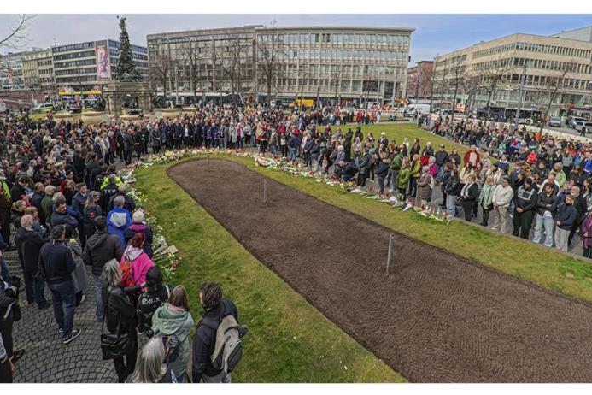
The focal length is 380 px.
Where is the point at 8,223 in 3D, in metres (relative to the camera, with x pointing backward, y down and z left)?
(-11.17, 0.78, 8.59)

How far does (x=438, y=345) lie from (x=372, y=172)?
42.5 ft

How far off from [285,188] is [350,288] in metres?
9.21

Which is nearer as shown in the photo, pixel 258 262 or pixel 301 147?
pixel 258 262

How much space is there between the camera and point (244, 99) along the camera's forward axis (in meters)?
78.2

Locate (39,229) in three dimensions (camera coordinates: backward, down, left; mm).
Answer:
(-8715, 744, 5966)

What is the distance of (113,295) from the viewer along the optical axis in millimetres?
5571

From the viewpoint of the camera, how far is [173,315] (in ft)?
16.6

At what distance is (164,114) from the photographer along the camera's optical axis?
125ft

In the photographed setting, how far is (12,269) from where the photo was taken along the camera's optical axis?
980cm

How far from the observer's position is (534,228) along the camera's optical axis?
44.2 ft

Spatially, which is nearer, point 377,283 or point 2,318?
point 2,318

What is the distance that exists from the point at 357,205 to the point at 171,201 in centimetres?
781

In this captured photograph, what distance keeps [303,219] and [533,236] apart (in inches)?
310

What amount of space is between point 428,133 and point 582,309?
3484 centimetres

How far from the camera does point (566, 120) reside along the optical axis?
63.8 meters

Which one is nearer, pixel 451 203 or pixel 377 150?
pixel 451 203

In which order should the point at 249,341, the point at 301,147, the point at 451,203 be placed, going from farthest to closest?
the point at 301,147, the point at 451,203, the point at 249,341

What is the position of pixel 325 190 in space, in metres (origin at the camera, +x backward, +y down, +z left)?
(-18.03, -0.34, -1.40)

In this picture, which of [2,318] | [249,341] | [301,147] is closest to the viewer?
[2,318]

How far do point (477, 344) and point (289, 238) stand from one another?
20.9 feet

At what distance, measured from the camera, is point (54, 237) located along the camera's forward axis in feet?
22.6

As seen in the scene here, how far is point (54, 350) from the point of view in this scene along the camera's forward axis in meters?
6.88
